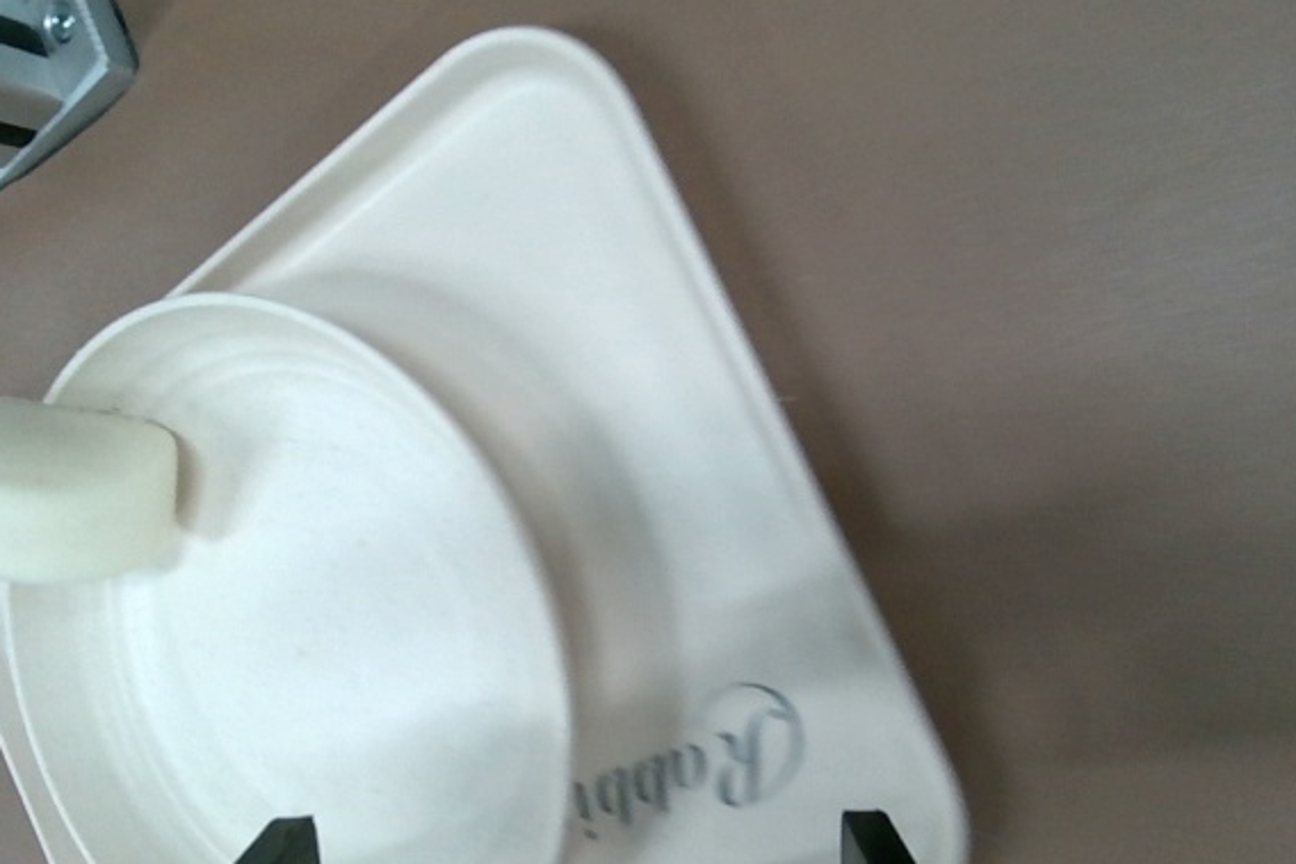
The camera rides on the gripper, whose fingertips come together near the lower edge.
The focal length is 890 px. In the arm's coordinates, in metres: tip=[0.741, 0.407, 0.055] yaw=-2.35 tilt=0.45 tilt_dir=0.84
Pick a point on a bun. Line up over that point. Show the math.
Bun: pixel (42, 493)
Where the gripper would land: (691, 726)
Error right in the image ≈ -0.163 m
Error up in the image ≈ 0.055 m
Image right, in the arm's axes = (cos(yaw), sin(yaw)) = (cos(-2.35), sin(-2.35)) = (-0.703, -0.711)
Image up, in the arm's axes = (-sin(yaw), cos(yaw)) = (0.711, -0.703)
Move = error right × image right + error up × image up = -0.163 × (-0.703, -0.711) + 0.055 × (0.711, -0.703) = (0.154, 0.077) m
New position = tip + move = (0.741, 0.407) + (0.154, 0.077) = (0.895, 0.484) m
Distance to move = √(0.154² + 0.077²) = 0.172 m
Lined up already (within 0.02 m)? 0.172 ≥ 0.02, so no
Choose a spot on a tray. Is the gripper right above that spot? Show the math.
Tray: pixel (658, 482)
Where the gripper would land: (691, 726)
Error right in the image ≈ -0.007 m
Error up in the image ≈ 0.059 m
Image right, in the arm's axes = (cos(yaw), sin(yaw)) = (cos(-2.35), sin(-2.35)) = (-0.703, -0.711)
Image up, in the arm's axes = (-sin(yaw), cos(yaw)) = (0.711, -0.703)
Move = error right × image right + error up × image up = -0.007 × (-0.703, -0.711) + 0.059 × (0.711, -0.703) = (0.047, -0.036) m
New position = tip + move = (0.741, 0.407) + (0.047, -0.036) = (0.788, 0.371) m
Distance to move = √(0.047² + (-0.036)²) = 0.059 m
Lined up (within 0.02 m)? 0.059 ≥ 0.02, so no
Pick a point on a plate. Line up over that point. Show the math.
Plate: pixel (318, 687)
Where the gripper would land: (691, 726)
Error right in the image ≈ -0.117 m
Error up in the image ≈ -0.006 m (measured in the arm's xy plane; from this camera angle, the point appears above the landing spot)
Image right, in the arm's axes = (cos(yaw), sin(yaw)) = (cos(-2.35), sin(-2.35)) = (-0.703, -0.711)
Image up, in the arm's axes = (-sin(yaw), cos(yaw)) = (0.711, -0.703)
Move = error right × image right + error up × image up = -0.117 × (-0.703, -0.711) + (-0.006) × (0.711, -0.703) = (0.078, 0.087) m
New position = tip + move = (0.741, 0.407) + (0.078, 0.087) = (0.819, 0.494) m
Distance to move = √(0.078² + 0.087²) = 0.117 m
Lined up already (within 0.02 m)? 0.117 ≥ 0.02, so no
